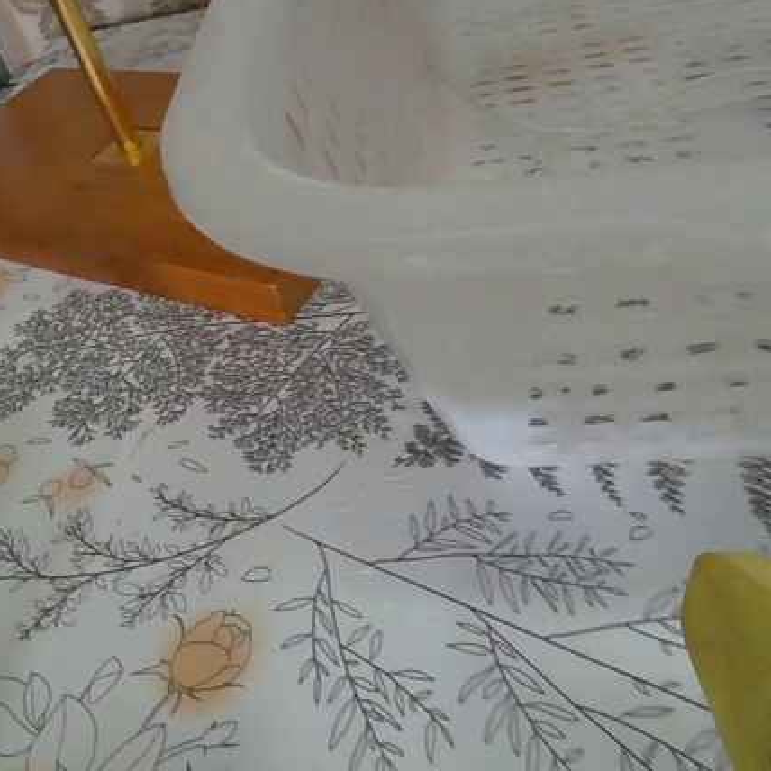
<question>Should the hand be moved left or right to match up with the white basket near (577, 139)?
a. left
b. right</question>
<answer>b. right</answer>
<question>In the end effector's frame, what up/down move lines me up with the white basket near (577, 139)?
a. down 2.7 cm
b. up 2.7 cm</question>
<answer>b. up 2.7 cm</answer>
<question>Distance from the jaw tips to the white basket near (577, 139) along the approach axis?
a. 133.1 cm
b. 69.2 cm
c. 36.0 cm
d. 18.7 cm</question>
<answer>d. 18.7 cm</answer>
